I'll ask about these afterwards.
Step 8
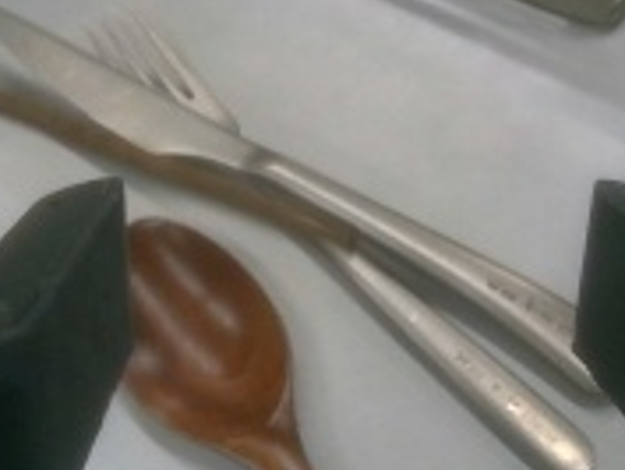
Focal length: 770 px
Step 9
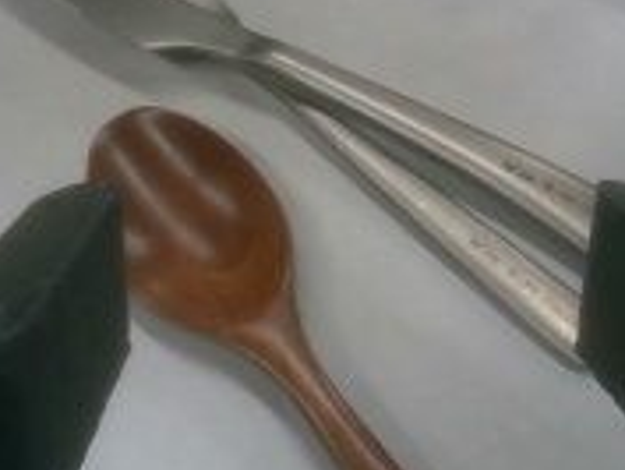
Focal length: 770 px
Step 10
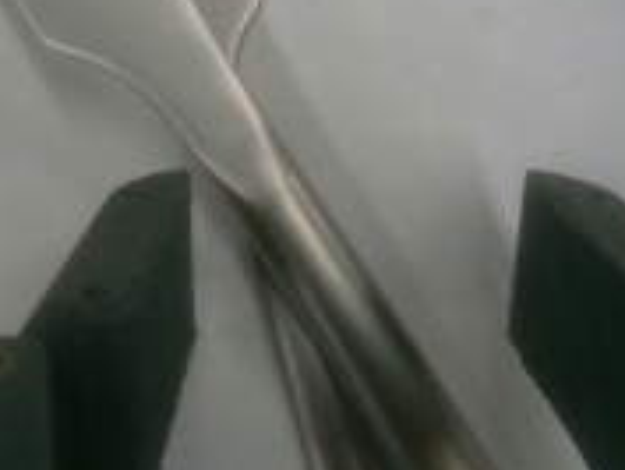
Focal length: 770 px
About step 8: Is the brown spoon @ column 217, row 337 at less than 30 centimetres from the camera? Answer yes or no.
Yes.
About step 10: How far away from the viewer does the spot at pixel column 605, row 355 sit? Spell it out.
Eight centimetres.
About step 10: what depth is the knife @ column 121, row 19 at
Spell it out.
Ten centimetres.
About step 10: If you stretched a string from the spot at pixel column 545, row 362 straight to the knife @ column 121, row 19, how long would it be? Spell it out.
Seven centimetres.
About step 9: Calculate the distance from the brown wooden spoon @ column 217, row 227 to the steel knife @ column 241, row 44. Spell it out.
Six centimetres.
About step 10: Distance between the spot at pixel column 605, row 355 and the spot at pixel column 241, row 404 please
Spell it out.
Six centimetres.
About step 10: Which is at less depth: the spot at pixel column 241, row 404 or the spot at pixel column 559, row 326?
The spot at pixel column 559, row 326.
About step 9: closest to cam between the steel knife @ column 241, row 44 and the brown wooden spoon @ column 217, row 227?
The brown wooden spoon.
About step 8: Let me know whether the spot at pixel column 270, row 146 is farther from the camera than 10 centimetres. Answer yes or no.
Yes.
